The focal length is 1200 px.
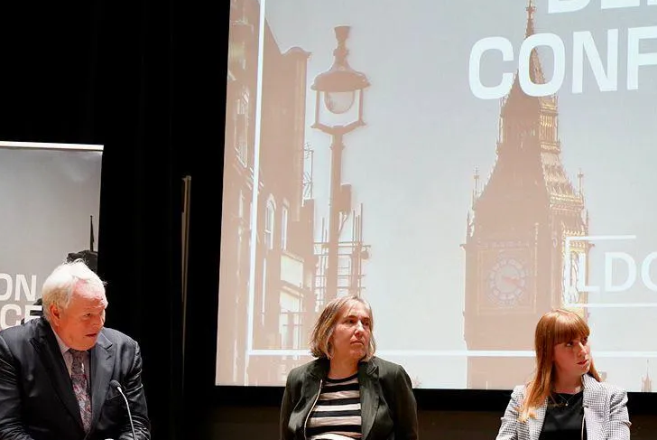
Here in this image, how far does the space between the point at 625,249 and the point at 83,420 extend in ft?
7.82

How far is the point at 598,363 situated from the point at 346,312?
53.8 inches

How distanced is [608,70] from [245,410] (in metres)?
2.41

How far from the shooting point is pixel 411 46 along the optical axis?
566 cm

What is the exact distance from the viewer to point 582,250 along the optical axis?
5.14 meters

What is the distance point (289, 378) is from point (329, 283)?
1.40 m

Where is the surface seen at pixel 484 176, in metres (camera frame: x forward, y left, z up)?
(5.41, -0.70, 0.20)

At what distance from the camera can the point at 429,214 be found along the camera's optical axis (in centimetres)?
551

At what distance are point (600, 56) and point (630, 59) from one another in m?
0.13

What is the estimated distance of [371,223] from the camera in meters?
5.62

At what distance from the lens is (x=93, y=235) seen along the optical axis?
19.2 ft

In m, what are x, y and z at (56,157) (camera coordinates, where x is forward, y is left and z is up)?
(5.86, 1.27, 0.28)

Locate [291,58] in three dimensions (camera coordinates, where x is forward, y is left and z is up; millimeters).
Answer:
(5934, 169, 774)

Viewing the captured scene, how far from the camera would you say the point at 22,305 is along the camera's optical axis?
5.71 metres

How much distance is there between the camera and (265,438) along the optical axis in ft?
19.4

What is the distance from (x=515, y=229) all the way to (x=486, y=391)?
730mm

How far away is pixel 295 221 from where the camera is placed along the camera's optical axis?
19.0 feet

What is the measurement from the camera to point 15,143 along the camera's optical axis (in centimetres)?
587
